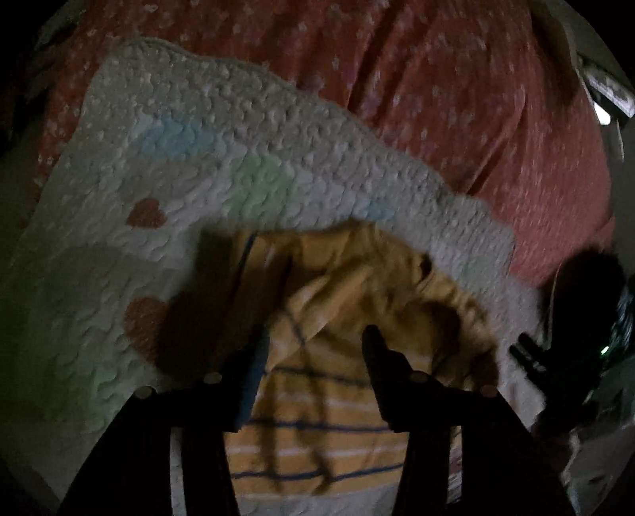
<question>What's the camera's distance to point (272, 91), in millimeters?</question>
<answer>234 mm</answer>
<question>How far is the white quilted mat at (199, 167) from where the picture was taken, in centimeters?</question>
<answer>24.9 cm</answer>
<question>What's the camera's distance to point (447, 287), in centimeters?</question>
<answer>34.8 cm</answer>
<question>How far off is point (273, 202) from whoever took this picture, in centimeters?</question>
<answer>28.5 cm</answer>
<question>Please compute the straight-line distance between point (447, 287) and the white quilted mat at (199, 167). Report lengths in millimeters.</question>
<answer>390 mm</answer>
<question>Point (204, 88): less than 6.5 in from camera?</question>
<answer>no</answer>
